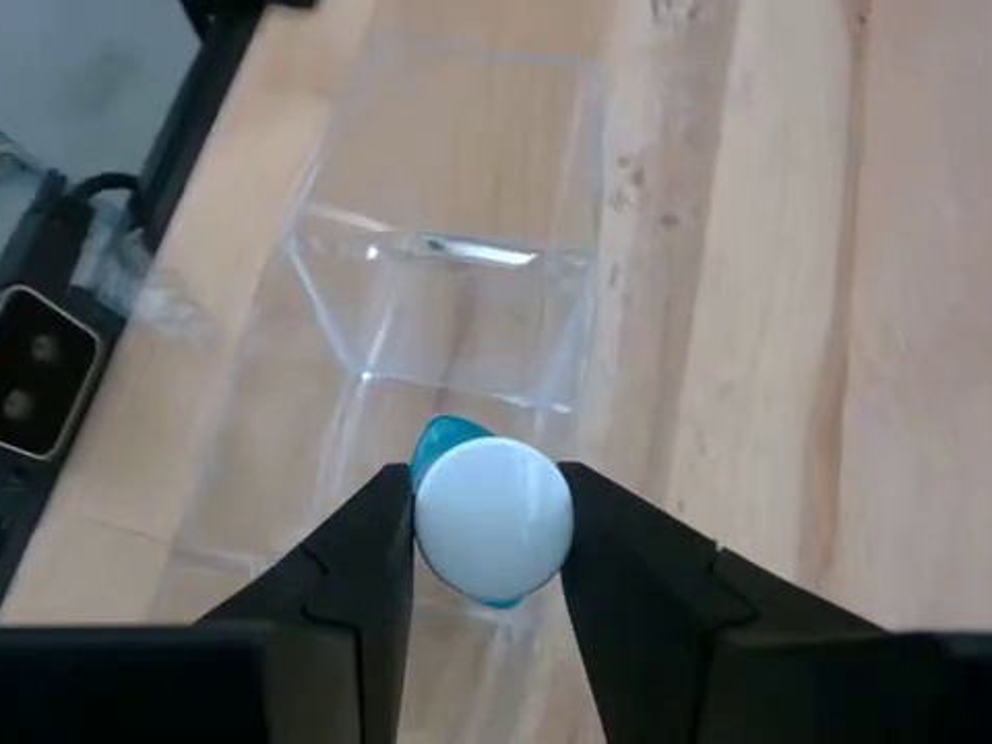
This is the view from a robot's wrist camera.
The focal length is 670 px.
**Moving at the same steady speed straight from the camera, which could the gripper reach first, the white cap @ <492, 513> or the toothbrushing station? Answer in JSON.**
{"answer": "the white cap"}

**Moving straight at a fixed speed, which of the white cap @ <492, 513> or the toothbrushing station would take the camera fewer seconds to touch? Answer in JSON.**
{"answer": "the white cap"}

